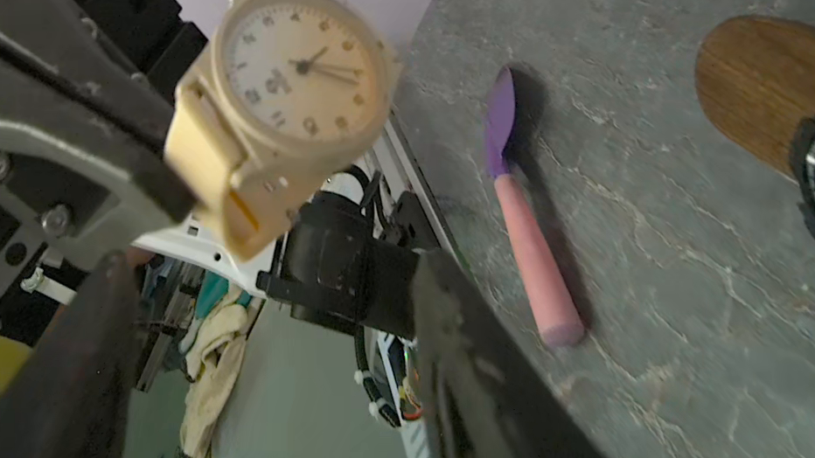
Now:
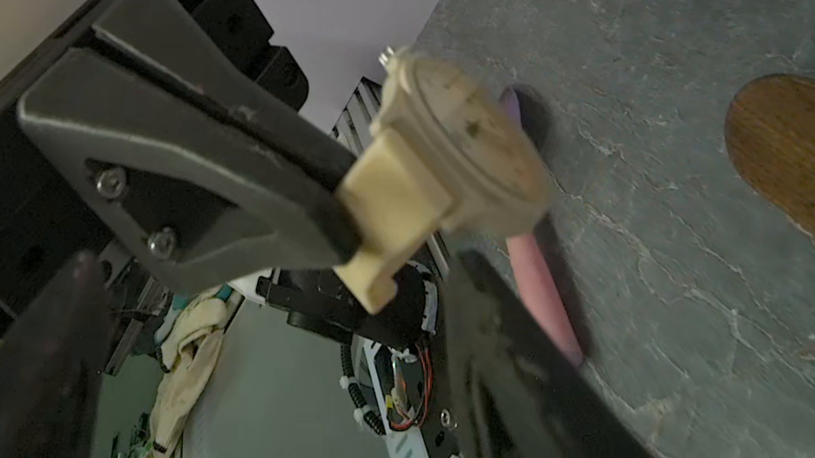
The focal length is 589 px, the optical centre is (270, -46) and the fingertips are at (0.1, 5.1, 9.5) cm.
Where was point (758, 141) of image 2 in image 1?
[725, 85]
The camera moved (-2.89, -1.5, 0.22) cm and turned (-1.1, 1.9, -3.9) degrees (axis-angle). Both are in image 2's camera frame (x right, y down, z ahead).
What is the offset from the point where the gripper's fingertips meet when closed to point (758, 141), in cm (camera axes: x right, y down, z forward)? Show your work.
In image 1: (725, 85)
Lens distortion: small
Without the rotation = (725, 85) rotated by (1.1, -1.9, 3.9) degrees = (683, 99)
Parallax in x = 683 - 758 = -75 px
Pixels from centre = 683 - 270 = 413 px
Depth = (focal length · move right - pixels from centre · move ahead) / parallax = (589 · (-2.89) - 413 · 0.22) / (-75) = (-1702.21 - 90.86) / (-75) = -1793.07 / (-75) = 23.9 cm
Right of the camera ≈ 19.8 cm
Down from the camera ≈ 7.1 cm
Offset = (right, down, depth) - fingertips = (19.8, 7.1, 23.9) - (0.1, 5.1, 9.5) = (19.7, 2.0, 14.4) cm
Between the fingers? no
